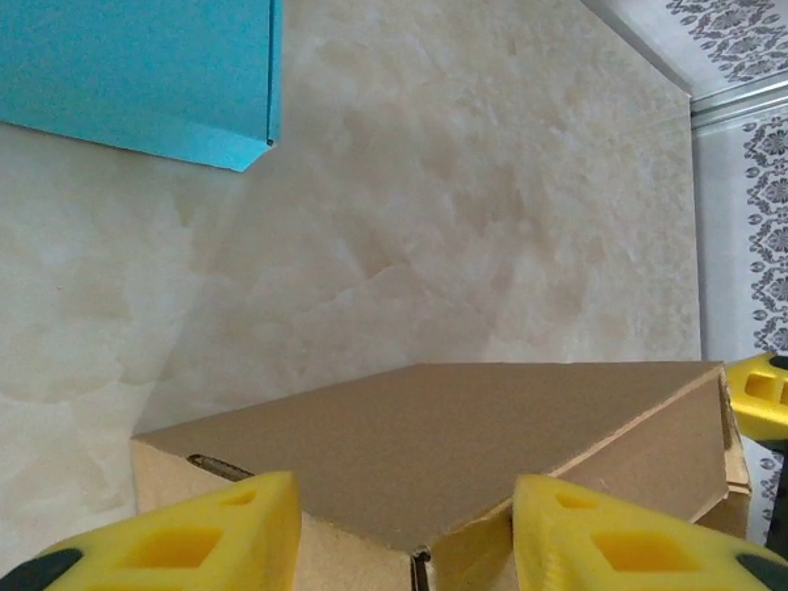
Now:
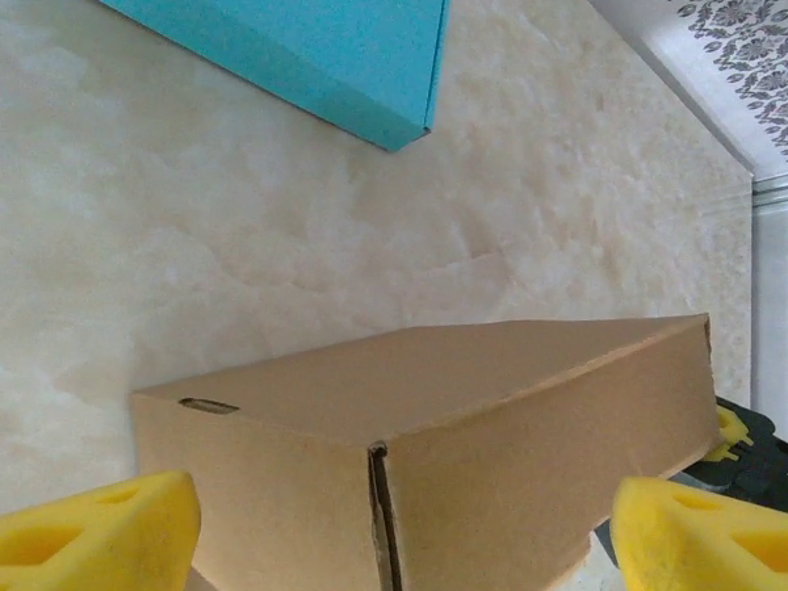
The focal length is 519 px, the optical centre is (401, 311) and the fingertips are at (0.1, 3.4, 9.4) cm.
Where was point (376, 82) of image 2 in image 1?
[203, 98]
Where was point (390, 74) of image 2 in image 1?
[220, 84]
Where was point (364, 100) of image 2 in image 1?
[190, 123]
